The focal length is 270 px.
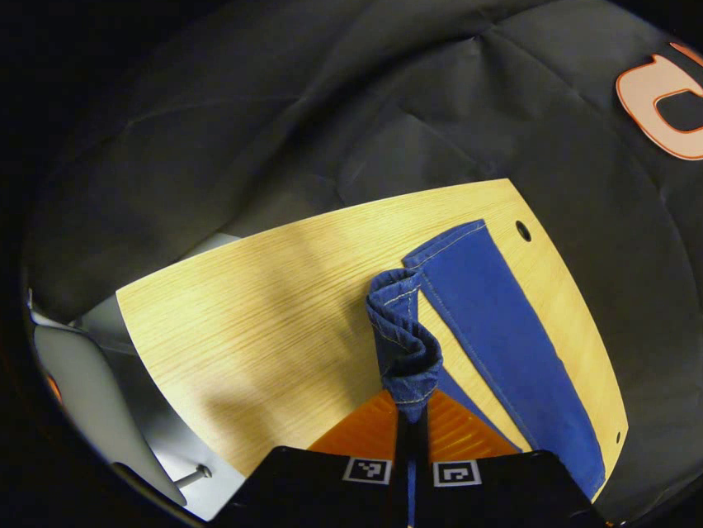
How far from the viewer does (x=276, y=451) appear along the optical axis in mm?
68

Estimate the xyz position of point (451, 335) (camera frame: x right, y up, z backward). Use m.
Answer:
(0.113, -0.094, -0.277)

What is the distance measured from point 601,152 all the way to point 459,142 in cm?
37.5

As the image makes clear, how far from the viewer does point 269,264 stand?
0.757 feet

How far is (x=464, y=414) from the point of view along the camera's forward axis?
0.310ft

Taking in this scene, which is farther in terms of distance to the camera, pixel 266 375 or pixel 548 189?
pixel 548 189

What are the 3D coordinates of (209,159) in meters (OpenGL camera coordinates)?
(-0.340, 0.266, -0.497)

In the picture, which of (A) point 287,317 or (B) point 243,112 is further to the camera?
(B) point 243,112

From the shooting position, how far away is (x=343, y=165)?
79.4cm

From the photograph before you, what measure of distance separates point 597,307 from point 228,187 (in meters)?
1.118

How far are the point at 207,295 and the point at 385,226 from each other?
8.36 inches

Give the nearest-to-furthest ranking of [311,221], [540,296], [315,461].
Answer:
1. [315,461]
2. [311,221]
3. [540,296]

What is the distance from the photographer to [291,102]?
453 millimetres

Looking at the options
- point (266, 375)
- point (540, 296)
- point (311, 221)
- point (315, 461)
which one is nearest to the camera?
point (315, 461)

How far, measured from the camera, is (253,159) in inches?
23.66

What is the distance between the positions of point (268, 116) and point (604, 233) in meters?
0.826

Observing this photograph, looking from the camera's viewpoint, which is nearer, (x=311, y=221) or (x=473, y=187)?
(x=311, y=221)

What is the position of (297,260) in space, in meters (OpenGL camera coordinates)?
(-0.051, 0.004, -0.244)

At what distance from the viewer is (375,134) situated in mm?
678

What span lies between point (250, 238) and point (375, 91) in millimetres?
575

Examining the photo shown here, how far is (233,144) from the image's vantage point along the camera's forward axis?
1.631 ft

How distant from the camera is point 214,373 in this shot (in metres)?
0.169

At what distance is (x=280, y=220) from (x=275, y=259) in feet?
2.662
